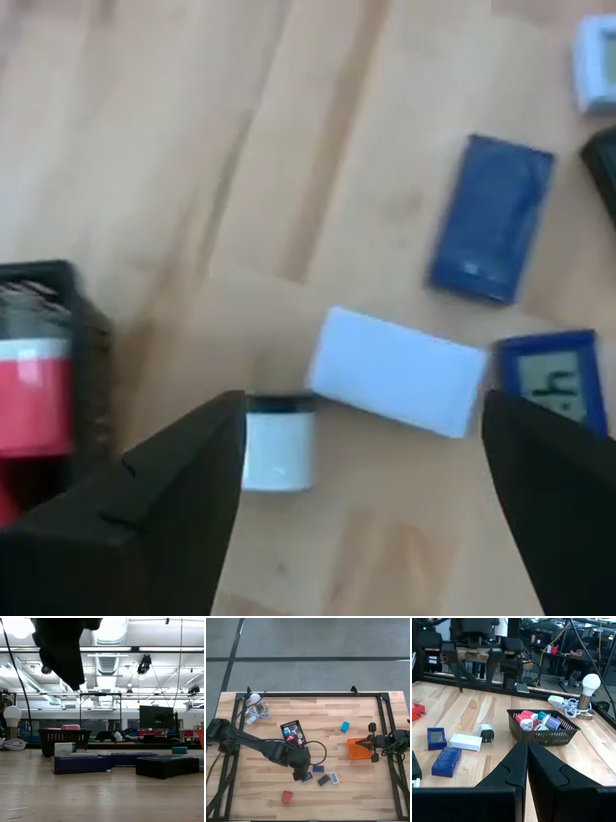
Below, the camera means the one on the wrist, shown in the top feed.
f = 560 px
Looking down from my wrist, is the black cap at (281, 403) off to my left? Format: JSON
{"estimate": true}
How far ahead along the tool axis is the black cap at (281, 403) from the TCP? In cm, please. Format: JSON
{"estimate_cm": 8.0}
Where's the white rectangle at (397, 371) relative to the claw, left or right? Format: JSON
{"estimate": "right"}
